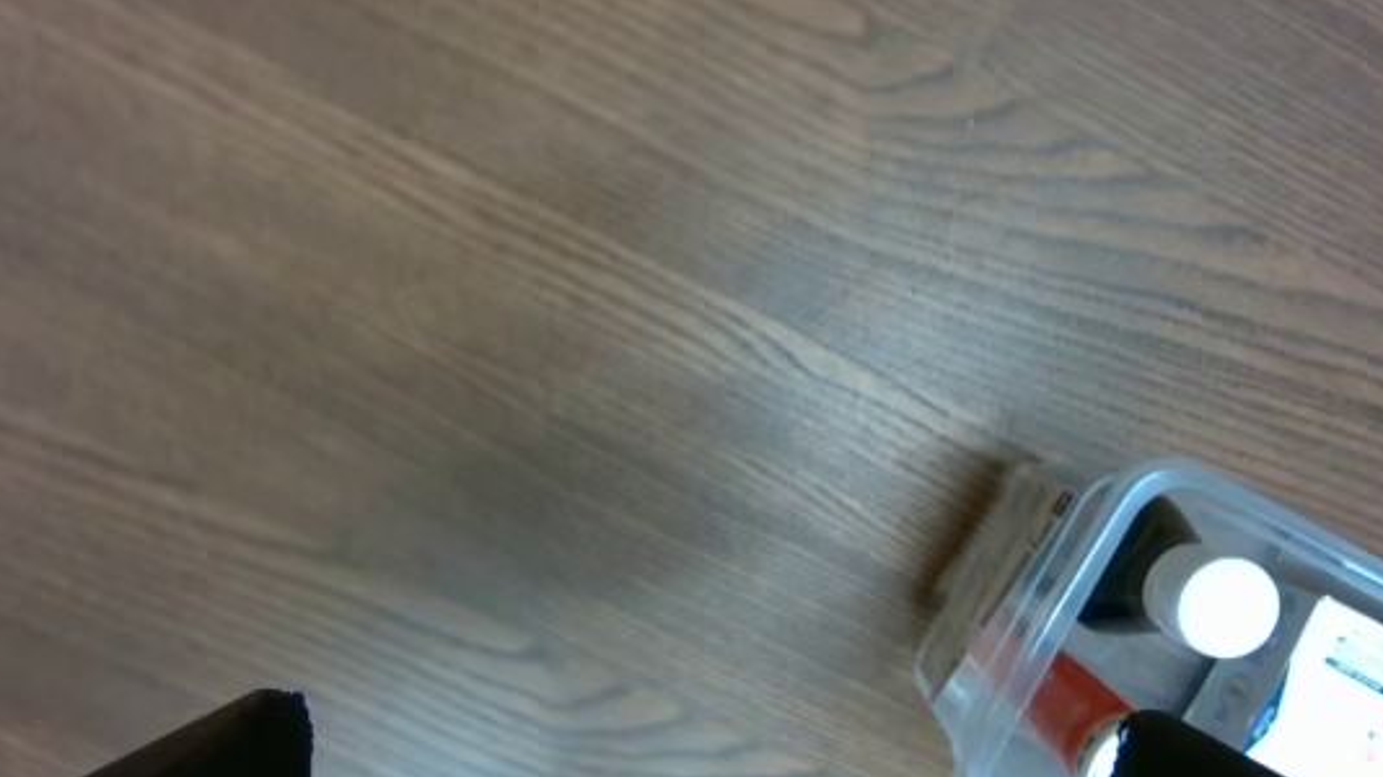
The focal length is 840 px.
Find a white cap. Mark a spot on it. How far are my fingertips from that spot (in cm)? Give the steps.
Where the fingertips would meet: pixel (700, 741), depth ≈ 9.5 cm
White cap: pixel (1208, 591), depth ≈ 23.6 cm
Forward = object depth − fingertip depth = 23.6 − 9.5 = 14.1 cm
Right of the fingertips ≈ 14.2 cm
Down from the fingertips ≈ 0.8 cm
Distance = √(forward² + right² + down²) = √(14.1² + 14.2² + 0.8²) = 20.0 cm
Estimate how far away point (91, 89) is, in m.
0.32
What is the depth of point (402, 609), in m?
0.34
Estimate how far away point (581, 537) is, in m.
0.34
